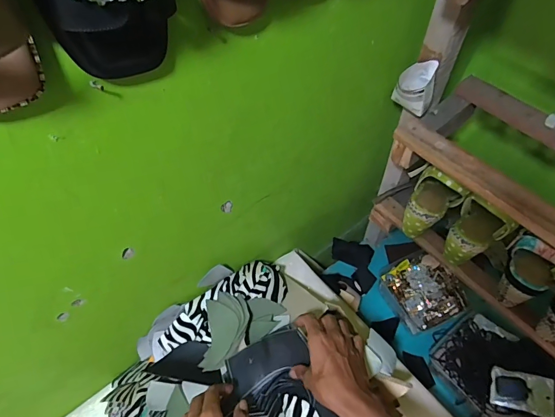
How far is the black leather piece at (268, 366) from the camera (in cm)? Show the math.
Edges: (226, 380), (306, 339)
Real span parallel to the image plane ~ 13.4 cm
Span in the image = sqrt((306 - 226)**2 + (380 - 339)**2) = 90 px
Focal length ~ 380 px
Depth = focal length * real span / span in the image = 380 * 13.4 / 90 = 56.6 cm
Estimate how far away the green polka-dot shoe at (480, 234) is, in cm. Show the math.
Edges: (492, 205), (451, 264)
Real span parallel to the image plane ~ 11.9 cm
Span in the image = sqrt((492 - 451)**2 + (264 - 205)**2) = 72 px
Depth = focal length * real span / span in the image = 380 * 11.9 / 72 = 62.8 cm
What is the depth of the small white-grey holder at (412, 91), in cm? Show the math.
Edges: (435, 59), (411, 113)
Real span parallel to the image plane ~ 9.0 cm
Span in the image = sqrt((435 - 411)**2 + (113 - 59)**2) = 59 px
Depth = focal length * real span / span in the image = 380 * 9.0 / 59 = 58.0 cm
